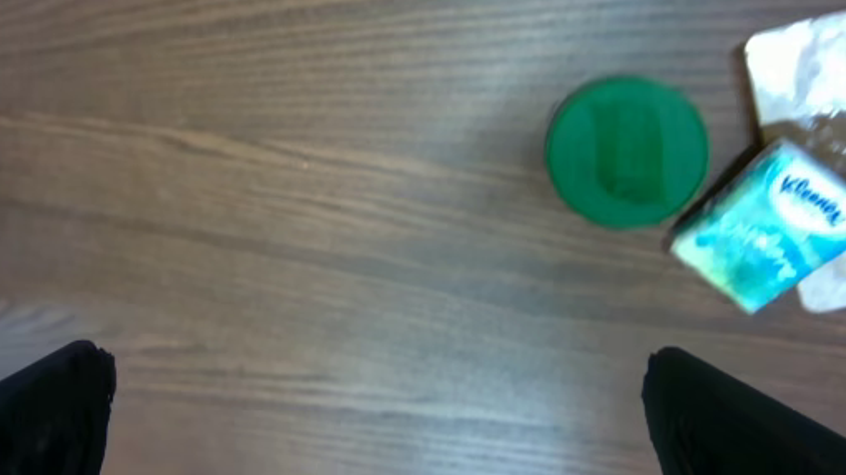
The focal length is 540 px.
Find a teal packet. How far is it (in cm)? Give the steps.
Pixel: (780, 225)
Edge pixels: (714, 285), (835, 176)
Apparent span = √((835 - 714)² + (285 - 176)²) = 163 px
Real span ≈ 7.5 cm
Depth = focal length · real span / apparent span = 540 · 7.5 / 163 = 24.8 cm
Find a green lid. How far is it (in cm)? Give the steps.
Pixel: (629, 137)
Edge pixels: (626, 77), (626, 228)
Apparent span = 228 - 77 = 151 px
Real span ≈ 6.4 cm
Depth = focal length · real span / apparent span = 540 · 6.4 / 151 = 22.9 cm
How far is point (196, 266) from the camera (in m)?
0.40
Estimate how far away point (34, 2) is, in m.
0.40
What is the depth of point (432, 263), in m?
0.35
